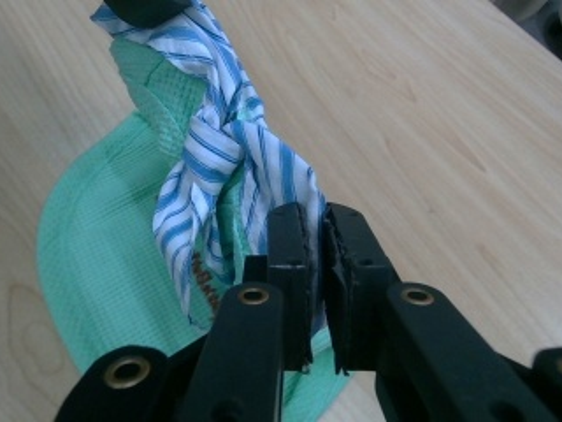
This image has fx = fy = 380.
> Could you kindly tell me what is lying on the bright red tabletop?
The tabletop is pale wood, not red.
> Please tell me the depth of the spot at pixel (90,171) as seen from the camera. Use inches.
It's roughly 7.8 inches from the lens.
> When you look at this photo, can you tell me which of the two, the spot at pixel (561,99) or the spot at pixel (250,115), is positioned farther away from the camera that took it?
I think the spot at pixel (561,99).
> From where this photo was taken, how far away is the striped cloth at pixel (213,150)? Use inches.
About 4.2 inches from the camera.
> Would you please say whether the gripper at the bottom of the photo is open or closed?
Closed, pinching the fabric
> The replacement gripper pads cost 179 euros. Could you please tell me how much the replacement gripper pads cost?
The replacement gripper pads cost 179 euros.
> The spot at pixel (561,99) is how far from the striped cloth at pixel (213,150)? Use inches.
Estimated: 14.0 inches.
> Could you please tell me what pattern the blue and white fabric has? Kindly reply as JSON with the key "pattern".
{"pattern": "stripes"}
